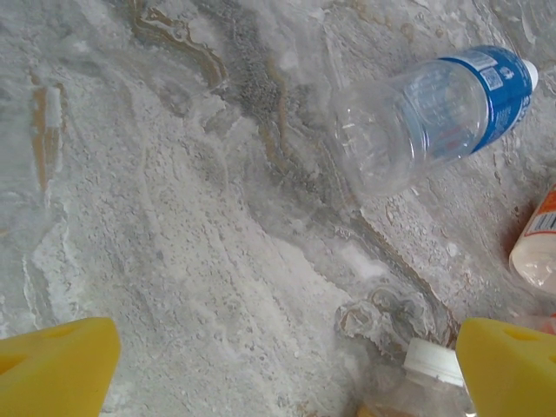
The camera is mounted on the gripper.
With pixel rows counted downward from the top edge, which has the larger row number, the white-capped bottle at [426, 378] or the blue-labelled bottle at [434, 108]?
the white-capped bottle
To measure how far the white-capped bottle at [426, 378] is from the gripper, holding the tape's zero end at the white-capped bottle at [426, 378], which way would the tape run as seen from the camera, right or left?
left
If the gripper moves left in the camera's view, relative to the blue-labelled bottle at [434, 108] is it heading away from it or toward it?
away from it
